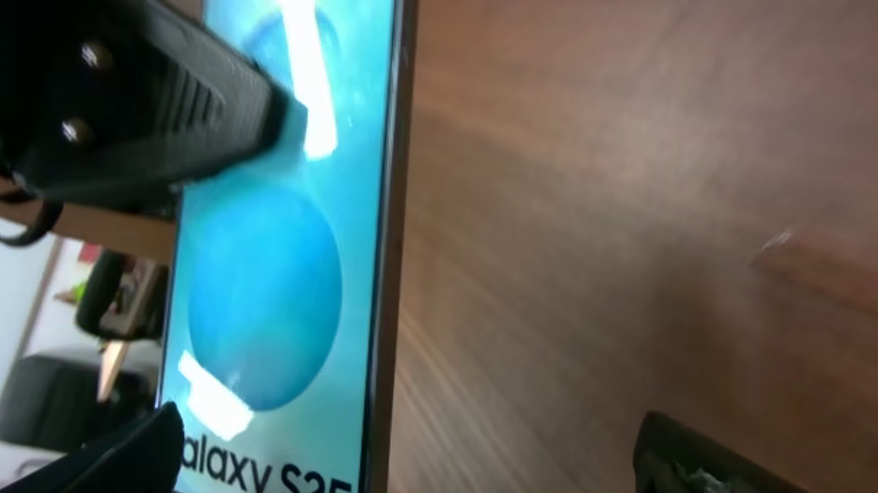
Is the target, the phone @ 276,382, left or right of where the fingers are? Left, as far as I can tell.
Along the gripper's axis, how far is the phone @ 276,382 ahead of the jaws? I need it in centimeters. 0.6 centimeters more.
vertical offset, wrist-cam image, gripper line to the phone @ 276,382
I need it in centimeters. Jog 0.8 centimeters up.
